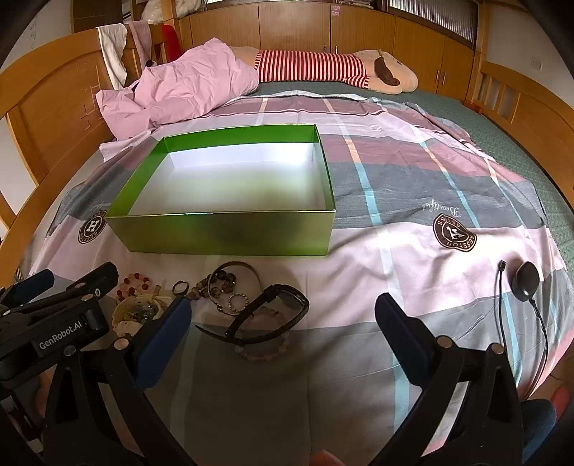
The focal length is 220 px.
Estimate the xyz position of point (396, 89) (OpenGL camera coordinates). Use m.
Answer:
(0.498, 0.638, -0.727)

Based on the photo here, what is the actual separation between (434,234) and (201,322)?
1.051 ft

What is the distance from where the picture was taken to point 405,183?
0.335m

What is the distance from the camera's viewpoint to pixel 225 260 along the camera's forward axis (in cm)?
25.2

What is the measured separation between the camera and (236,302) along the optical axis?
0.722 feet

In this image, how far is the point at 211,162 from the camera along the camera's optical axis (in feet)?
1.235

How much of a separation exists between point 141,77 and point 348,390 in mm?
879

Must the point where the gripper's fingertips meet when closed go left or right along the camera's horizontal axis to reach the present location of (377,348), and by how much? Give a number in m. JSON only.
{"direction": "right", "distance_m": 0.090}

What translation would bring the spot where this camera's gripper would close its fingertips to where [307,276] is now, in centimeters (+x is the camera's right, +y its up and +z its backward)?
(2.5, -1.0, -10.7)

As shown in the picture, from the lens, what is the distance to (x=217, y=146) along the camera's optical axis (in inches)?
13.91

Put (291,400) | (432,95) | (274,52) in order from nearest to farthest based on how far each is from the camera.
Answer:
(291,400)
(274,52)
(432,95)

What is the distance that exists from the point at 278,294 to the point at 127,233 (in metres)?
0.201

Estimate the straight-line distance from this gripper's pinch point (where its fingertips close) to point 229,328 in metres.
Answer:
0.099

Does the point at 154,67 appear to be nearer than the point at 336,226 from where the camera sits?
No

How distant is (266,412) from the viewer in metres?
0.147

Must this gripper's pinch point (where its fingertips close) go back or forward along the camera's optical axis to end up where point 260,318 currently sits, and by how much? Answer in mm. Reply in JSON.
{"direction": "forward", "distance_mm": 79}

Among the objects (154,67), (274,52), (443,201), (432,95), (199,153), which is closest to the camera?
(443,201)

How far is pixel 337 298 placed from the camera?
0.219 meters

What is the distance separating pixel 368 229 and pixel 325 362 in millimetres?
174

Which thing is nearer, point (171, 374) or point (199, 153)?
point (171, 374)

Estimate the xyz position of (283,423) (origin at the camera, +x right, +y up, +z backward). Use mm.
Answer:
(0, -165, -140)

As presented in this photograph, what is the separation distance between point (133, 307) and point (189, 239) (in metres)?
0.105

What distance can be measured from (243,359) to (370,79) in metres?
1.069

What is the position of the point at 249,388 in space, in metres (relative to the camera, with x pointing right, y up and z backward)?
(-0.030, -0.139, -0.163)

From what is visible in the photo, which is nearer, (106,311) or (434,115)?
(106,311)

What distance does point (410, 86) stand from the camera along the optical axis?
0.763 m

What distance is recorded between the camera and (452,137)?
48.5cm
